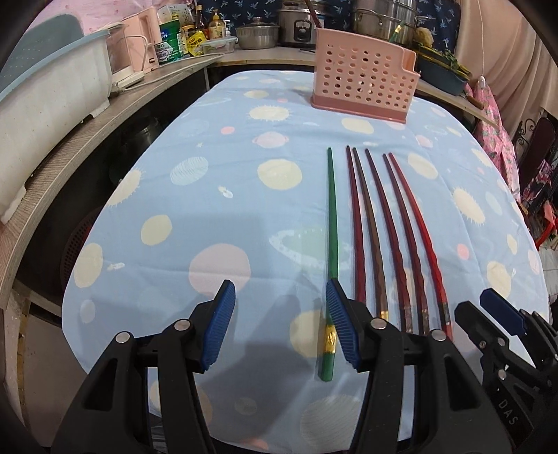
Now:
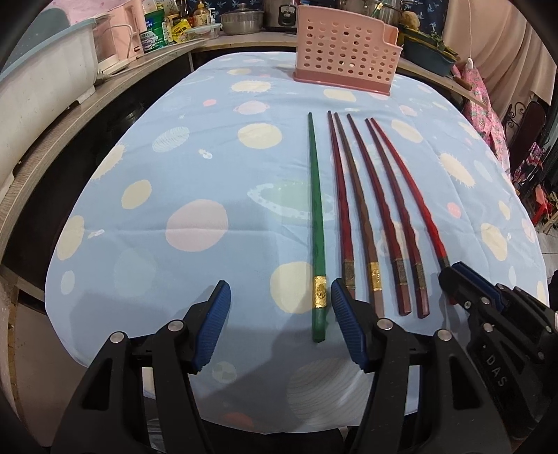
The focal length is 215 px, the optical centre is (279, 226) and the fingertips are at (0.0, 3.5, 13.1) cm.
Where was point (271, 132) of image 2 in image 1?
[291, 170]
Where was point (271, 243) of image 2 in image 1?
[291, 292]
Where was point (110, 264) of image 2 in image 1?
[133, 300]
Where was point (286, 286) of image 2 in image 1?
[304, 334]
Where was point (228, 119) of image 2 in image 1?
[247, 152]
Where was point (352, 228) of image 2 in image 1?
[366, 277]
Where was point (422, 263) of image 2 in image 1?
[427, 310]
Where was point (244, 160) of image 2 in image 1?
[265, 202]
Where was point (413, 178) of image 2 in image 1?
[426, 220]
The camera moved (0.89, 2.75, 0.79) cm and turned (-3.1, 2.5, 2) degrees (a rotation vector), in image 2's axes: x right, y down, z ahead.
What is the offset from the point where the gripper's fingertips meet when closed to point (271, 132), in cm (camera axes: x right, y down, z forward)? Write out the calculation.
Match in image 1: (291, 170)
Lens distortion: too large to triangulate
Depth by eye ~ 20.9 cm
Right of the camera ~ -0.9 cm
Down from the camera ~ -9.8 cm
Offset = (right, down, depth) - fingertips = (-0.9, -9.8, 20.9) - (0.0, 3.5, 13.1) = (-0.9, -13.3, 7.8) cm
Would closing now pinch that exact spot? no
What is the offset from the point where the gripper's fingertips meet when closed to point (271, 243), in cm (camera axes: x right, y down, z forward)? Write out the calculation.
Match in image 1: (291, 292)
Lens distortion: small
With the camera's turn undone = (291, 292) rotated by (3.1, -2.5, -2) degrees = (284, 279)
Parallax in y = 279 - 243 = 36 px
Pixels from centre = 279 - 226 = 53 px
Depth = (focal length * move down - pixels from centre * move ahead) / parallax = (215 * 2.75 - 53 * 0.79) / 36 = (591.25 - 41.87) / 36 = 549.38 / 36 = 15.3 cm
Right of the camera = (x - centre x) * depth / focal length = (271 - 279) * 15.3 / 215 = -0.6 cm
Down from the camera = (y - centre y) * depth / focal length = (243 - 226) * 15.3 / 215 = 1.2 cm
Offset = (right, down, depth) - fingertips = (-0.6, 1.2, 15.3) - (0.0, 3.5, 13.1) = (-0.6, -2.3, 2.2) cm
Would closing now pinch that exact spot? no
